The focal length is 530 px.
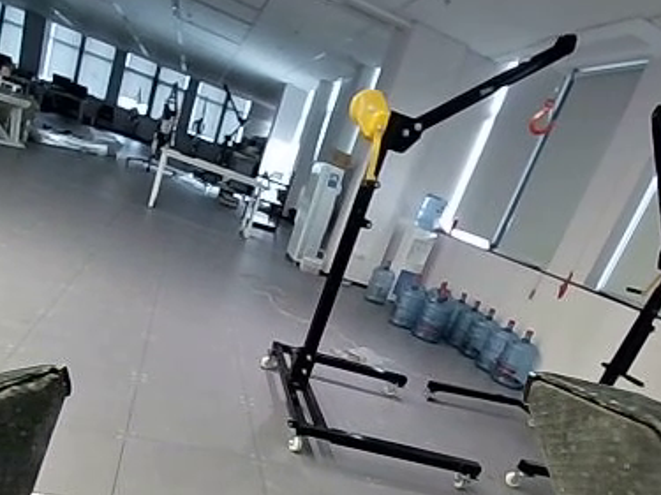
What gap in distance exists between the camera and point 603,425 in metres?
0.07

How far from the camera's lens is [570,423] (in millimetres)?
82

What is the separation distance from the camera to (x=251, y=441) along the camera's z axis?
200.6cm

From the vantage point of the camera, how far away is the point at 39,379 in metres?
0.08

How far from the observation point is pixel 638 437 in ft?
0.22

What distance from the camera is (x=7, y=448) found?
0.07 m

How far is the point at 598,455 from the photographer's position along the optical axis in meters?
0.07

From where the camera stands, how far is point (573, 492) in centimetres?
7.9
